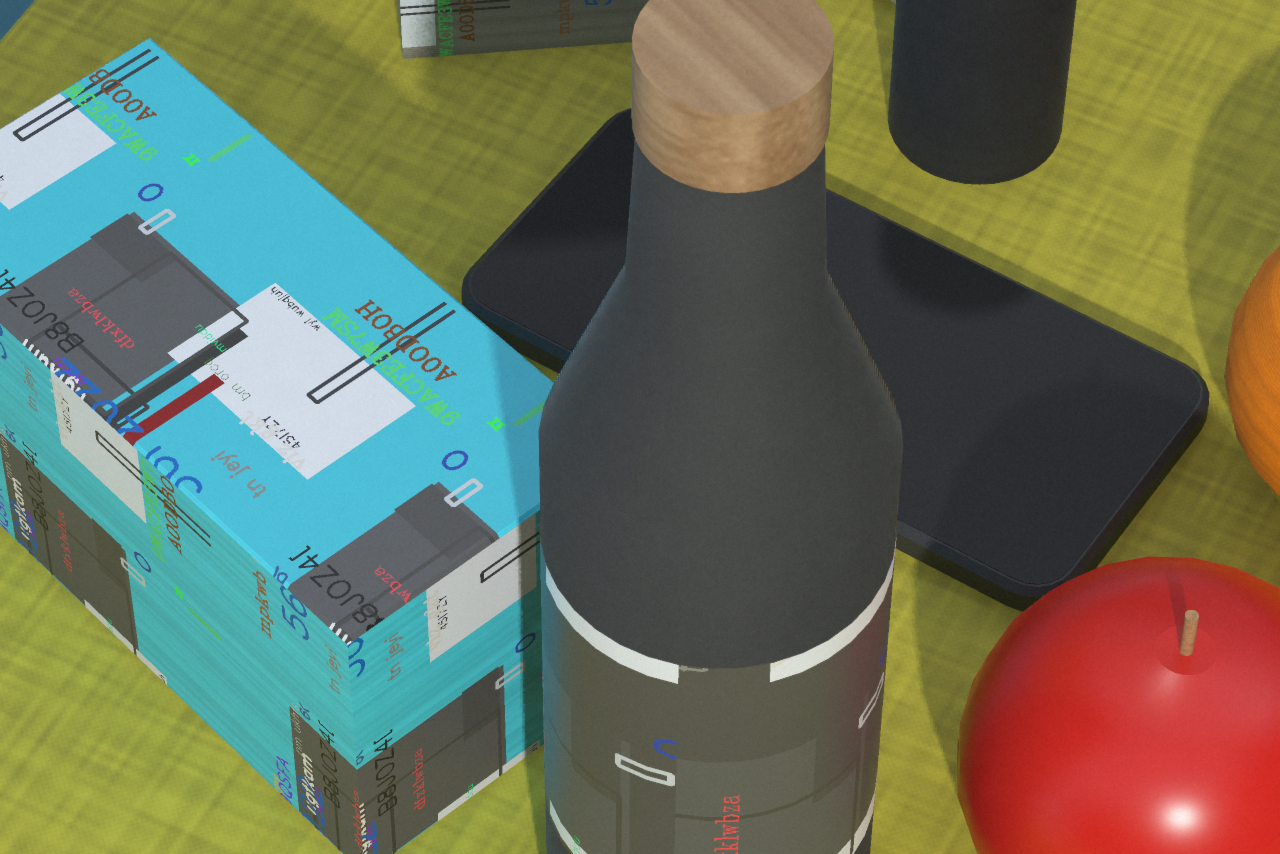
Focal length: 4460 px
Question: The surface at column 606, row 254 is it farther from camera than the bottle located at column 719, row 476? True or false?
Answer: true

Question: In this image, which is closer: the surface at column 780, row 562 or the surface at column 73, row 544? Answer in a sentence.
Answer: Between the surface at column 780, row 562 and the surface at column 73, row 544, the lens is nearest to the surface at column 780, row 562.

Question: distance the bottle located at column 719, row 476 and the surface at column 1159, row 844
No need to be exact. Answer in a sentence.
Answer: The bottle located at column 719, row 476 and the surface at column 1159, row 844 sit about 13 cm from each other.

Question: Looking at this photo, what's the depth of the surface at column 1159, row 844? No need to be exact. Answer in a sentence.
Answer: The surface at column 1159, row 844 appears at a camera distance of 78 cm.

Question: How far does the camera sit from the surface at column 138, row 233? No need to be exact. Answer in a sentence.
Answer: From the lens, the surface at column 138, row 233 is about 85 cm away.

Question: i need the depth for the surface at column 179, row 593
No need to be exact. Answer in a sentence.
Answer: The range from the camera to the surface at column 179, row 593 is 84 cm.

